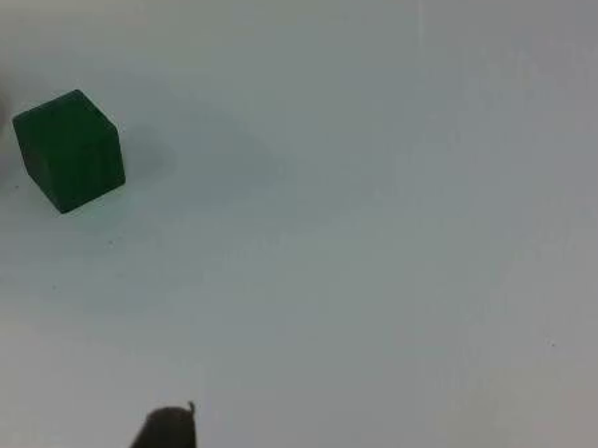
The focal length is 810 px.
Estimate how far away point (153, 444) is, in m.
0.103
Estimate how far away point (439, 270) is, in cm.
49.3
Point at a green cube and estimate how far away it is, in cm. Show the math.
Pixel: (67, 138)
Opposite edges: (50, 102), (93, 199)
Span in the image = sqrt((93 - 50)^2 + (199 - 102)^2) = 106 px
Physical span: about 6.7 cm
Depth = focal length * physical span / span in the image = 810 * 6.7 / 106 = 51.2 cm
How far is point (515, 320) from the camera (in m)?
0.468
